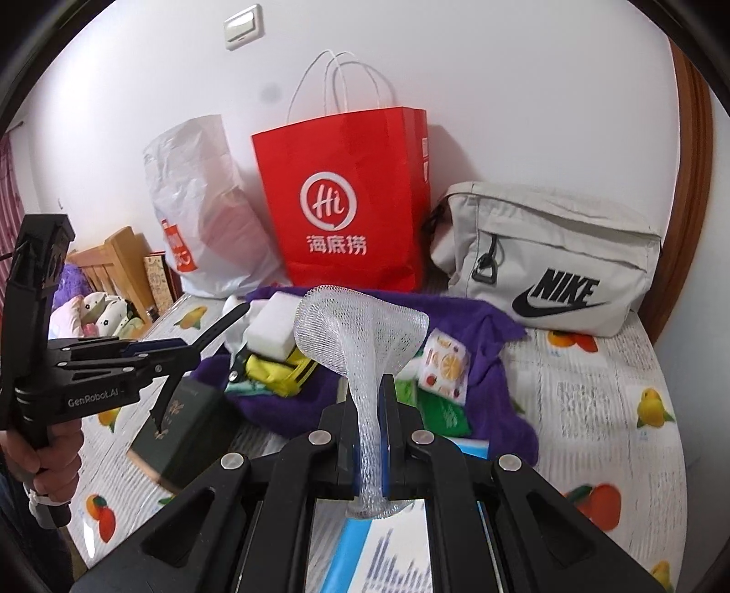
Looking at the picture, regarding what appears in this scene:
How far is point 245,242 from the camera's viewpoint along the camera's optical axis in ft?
1.393

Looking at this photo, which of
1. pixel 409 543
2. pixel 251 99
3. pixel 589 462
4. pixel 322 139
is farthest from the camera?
pixel 251 99

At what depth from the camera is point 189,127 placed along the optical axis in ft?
0.923

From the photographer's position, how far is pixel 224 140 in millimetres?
340

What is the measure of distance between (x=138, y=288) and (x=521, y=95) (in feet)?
3.852

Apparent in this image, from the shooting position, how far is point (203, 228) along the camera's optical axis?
1.191 ft

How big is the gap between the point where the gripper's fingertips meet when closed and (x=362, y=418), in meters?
0.039

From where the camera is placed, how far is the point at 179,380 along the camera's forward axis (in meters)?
0.172

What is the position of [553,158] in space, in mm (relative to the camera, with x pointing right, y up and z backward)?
(284, 236, -321)

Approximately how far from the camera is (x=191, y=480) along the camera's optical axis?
19.0 centimetres

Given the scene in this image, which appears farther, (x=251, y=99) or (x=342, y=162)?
(x=251, y=99)

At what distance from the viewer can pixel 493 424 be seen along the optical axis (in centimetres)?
22.4

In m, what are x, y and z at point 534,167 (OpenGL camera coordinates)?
(0.255, 0.222, -0.343)

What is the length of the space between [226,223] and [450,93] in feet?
1.323

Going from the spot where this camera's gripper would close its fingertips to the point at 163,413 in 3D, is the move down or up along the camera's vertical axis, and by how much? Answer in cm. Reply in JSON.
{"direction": "down", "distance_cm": 4.4}

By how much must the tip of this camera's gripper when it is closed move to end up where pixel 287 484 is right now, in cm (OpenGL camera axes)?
(-2.1, -0.5, 7.4)

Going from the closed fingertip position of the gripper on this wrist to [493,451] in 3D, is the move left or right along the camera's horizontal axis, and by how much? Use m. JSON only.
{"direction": "right", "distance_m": 0.103}

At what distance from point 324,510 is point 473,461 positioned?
0.199 metres

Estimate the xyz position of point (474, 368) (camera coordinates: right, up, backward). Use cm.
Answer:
(11.1, -6.3, -28.2)

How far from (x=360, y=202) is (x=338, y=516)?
35.1cm

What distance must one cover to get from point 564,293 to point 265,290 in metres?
0.432

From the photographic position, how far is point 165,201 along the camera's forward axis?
342 mm

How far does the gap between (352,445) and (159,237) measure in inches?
38.21

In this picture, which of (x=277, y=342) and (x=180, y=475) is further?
(x=277, y=342)

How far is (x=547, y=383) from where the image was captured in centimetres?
27.7

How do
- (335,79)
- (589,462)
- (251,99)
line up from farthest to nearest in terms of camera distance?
(251,99)
(335,79)
(589,462)

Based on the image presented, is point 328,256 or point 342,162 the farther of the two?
point 328,256
